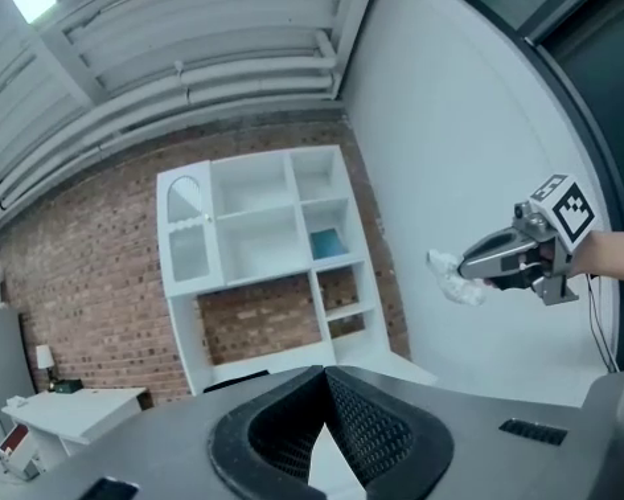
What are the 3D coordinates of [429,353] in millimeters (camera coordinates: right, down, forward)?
(749, 653, 1060)

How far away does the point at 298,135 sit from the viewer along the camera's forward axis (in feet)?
4.636

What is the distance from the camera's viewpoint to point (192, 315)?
995 millimetres

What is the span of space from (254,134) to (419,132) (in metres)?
1.110

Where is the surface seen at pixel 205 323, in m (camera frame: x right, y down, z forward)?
(-0.653, 0.437, 1.089)

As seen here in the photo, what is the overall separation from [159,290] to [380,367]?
134.6 cm

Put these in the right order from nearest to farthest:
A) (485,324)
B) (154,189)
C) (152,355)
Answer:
(485,324) < (152,355) < (154,189)

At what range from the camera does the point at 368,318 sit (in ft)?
3.484

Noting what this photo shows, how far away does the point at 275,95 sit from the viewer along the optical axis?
4.154 ft

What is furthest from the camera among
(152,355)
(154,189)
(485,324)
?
(154,189)

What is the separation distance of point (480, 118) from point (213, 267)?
4.320ft

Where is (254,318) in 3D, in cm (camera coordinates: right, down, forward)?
(-35.1, 40.9, 114.1)

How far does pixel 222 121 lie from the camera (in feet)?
4.465

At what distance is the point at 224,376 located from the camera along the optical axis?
38.23 inches

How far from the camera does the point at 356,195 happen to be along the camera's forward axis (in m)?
1.388

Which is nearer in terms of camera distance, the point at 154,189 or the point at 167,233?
the point at 167,233

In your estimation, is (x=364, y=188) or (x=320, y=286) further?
(x=364, y=188)

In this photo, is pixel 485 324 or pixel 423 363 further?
pixel 423 363

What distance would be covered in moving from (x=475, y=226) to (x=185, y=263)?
1321 mm

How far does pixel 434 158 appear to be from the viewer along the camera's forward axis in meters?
0.877

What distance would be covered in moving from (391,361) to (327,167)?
46.41 inches

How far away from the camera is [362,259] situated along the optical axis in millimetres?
983

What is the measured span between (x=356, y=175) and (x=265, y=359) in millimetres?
1371
